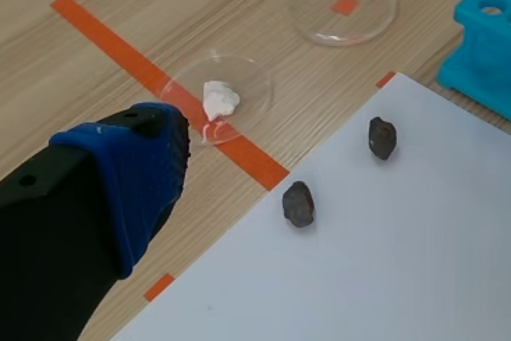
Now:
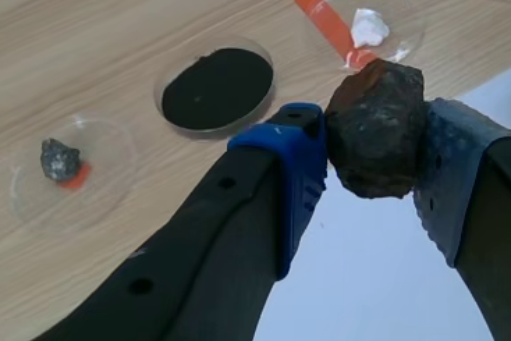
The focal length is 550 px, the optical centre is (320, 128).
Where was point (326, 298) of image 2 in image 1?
out of view
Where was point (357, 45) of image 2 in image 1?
[211, 118]
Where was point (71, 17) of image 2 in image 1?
out of view
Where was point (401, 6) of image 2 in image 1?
[247, 70]
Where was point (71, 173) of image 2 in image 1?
out of view
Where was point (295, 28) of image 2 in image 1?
hidden
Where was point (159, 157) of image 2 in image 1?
hidden
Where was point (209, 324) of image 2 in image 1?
on the gripper
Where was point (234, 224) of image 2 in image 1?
on the gripper
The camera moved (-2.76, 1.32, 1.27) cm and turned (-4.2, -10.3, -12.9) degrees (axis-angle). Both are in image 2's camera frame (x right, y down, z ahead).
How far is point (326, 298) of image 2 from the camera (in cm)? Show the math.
In image 1: out of view, so can't triangulate
Depth by eye ≈ 30.2 cm
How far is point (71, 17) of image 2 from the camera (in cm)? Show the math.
In image 1: out of view, so can't triangulate
Depth by eye ≈ 47.0 cm
